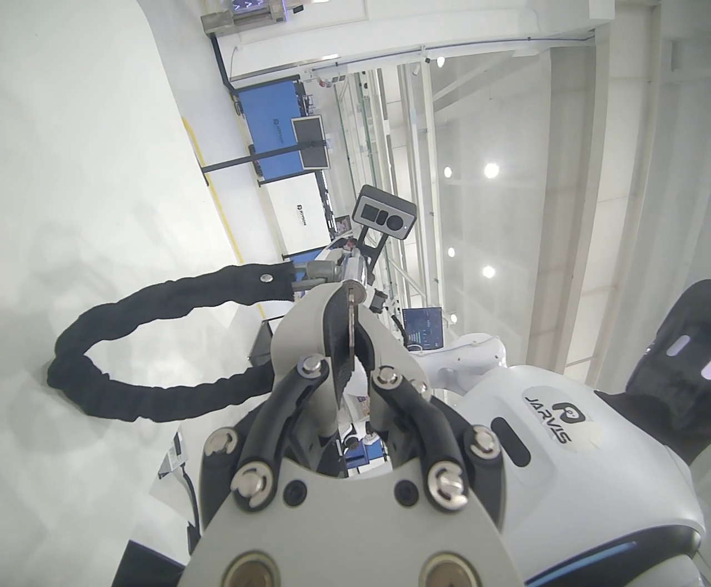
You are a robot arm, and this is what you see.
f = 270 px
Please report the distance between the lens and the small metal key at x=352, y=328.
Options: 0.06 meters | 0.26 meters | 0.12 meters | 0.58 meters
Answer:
0.12 meters
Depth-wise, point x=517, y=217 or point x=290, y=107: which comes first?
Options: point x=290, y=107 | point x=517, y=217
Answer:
point x=290, y=107
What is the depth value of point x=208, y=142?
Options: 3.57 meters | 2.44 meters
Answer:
2.44 meters
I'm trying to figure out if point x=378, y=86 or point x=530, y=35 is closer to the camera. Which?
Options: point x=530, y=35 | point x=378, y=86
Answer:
point x=530, y=35
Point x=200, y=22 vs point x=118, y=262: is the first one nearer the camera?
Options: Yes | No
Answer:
No
